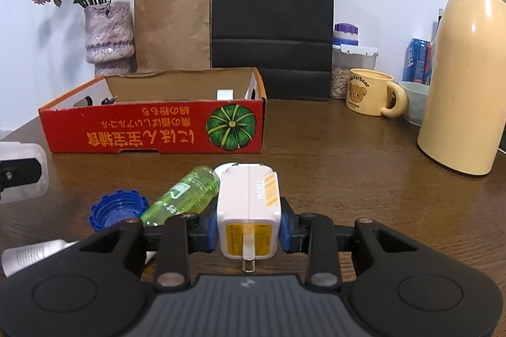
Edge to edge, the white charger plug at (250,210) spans 2.9 cm.
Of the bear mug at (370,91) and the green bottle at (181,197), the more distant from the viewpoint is the bear mug.
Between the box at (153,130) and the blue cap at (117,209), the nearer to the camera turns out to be the blue cap.
